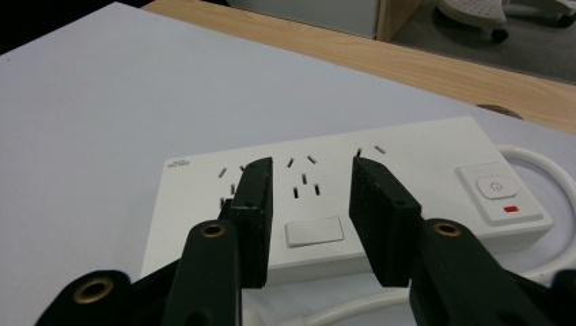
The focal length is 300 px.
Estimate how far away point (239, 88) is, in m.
0.289
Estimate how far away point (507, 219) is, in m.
0.148
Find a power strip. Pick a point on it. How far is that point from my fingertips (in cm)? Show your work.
Where the fingertips would meet: pixel (310, 180), depth ≈ 11.2 cm
Power strip: pixel (440, 155), depth ≈ 18.0 cm
Ahead = object depth - fingertip depth = 18.0 - 11.2 = 6.8 cm
Right of the fingertips ≈ 8.5 cm
Down from the fingertips ≈ -1.1 cm
Distance = √(ahead² + right² + down²) = √(6.8² + 8.5² + (-1.1)²) = 10.9 cm
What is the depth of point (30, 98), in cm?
31.7
